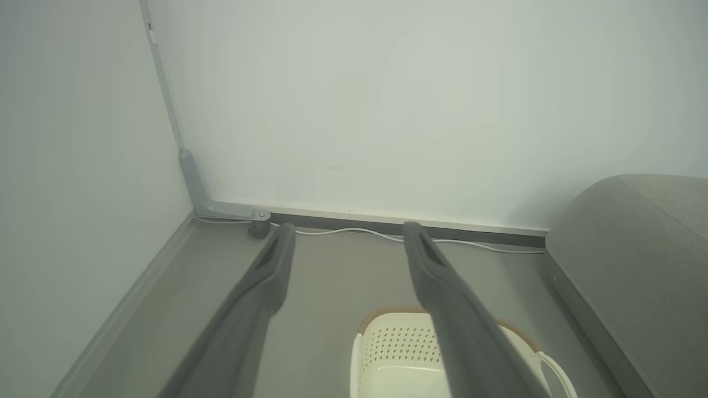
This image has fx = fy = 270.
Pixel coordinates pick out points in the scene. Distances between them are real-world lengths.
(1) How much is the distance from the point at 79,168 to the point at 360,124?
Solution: 51.2 centimetres
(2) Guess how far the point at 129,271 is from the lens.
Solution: 52.5 centimetres
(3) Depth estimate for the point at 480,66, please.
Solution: 55.5 centimetres
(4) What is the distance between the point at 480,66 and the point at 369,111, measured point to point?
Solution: 24.5 centimetres
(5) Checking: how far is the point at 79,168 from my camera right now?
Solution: 40.3 centimetres
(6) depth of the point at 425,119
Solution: 62.5 centimetres
